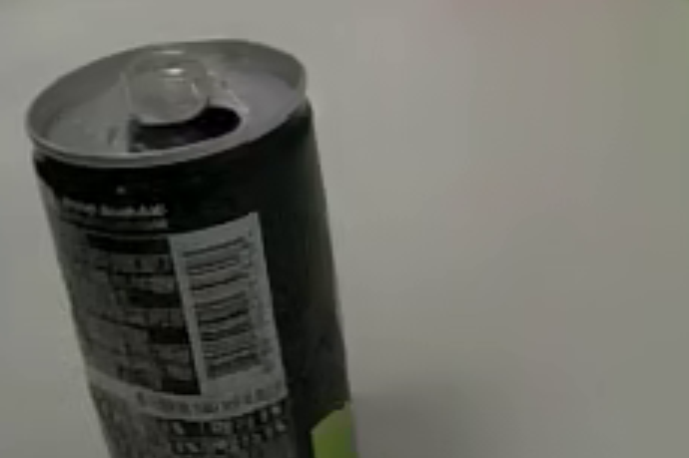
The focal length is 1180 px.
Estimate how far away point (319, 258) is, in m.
0.225
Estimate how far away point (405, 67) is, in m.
0.483
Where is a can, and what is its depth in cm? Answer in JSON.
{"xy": [190, 229], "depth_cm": 20.2}
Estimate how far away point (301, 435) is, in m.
0.234
